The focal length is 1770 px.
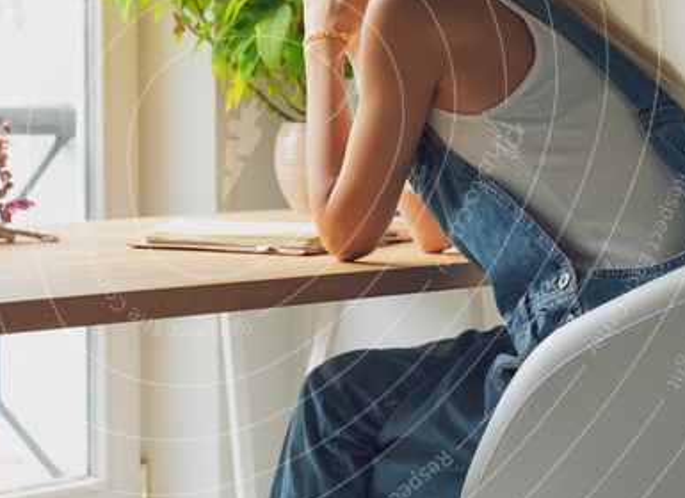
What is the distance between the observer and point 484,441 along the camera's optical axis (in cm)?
138

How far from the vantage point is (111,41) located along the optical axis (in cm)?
273

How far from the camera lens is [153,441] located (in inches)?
111

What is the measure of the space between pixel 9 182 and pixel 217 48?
0.50 meters

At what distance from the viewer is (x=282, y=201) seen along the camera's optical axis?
282 centimetres

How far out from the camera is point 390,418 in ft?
5.43

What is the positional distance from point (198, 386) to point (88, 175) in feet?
1.23

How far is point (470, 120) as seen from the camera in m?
1.66

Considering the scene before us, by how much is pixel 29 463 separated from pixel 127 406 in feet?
0.58

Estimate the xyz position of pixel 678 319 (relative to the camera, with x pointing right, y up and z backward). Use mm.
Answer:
(248, -52, -1326)

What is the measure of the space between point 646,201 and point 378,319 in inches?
41.9

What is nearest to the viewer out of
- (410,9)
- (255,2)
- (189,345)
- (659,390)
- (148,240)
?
(659,390)

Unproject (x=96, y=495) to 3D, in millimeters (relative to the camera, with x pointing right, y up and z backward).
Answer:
(-385, -387, -2770)

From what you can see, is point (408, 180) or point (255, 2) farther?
point (255, 2)

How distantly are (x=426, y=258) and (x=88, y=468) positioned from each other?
1.14 m

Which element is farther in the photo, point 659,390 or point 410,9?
point 410,9

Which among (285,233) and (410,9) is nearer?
(410,9)

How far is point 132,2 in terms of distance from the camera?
2.74 meters

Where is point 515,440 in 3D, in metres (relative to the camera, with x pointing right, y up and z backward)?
(0.13, -0.15, -1.36)

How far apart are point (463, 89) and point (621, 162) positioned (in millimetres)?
160

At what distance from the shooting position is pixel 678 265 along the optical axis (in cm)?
164

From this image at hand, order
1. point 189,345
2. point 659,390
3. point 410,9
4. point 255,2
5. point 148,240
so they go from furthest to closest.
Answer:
point 189,345 → point 255,2 → point 148,240 → point 410,9 → point 659,390

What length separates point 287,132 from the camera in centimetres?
234
